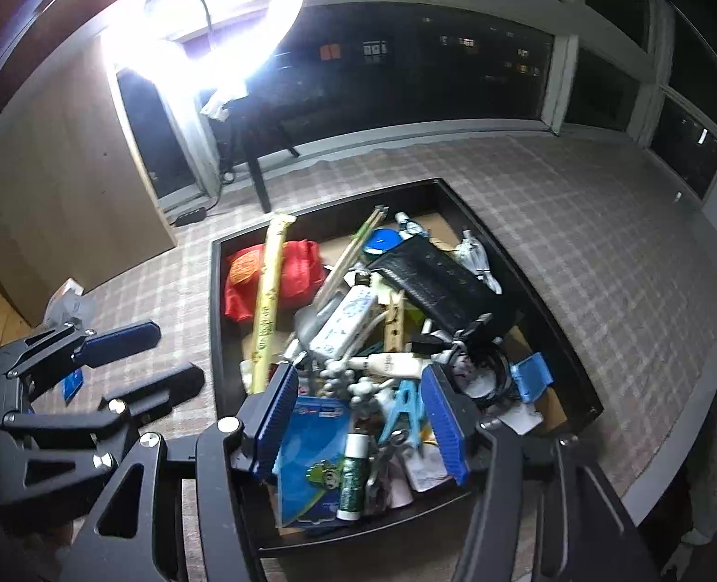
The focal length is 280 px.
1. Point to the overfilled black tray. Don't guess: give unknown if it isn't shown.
x=217, y=311
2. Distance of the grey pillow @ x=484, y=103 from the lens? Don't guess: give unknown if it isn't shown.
unknown
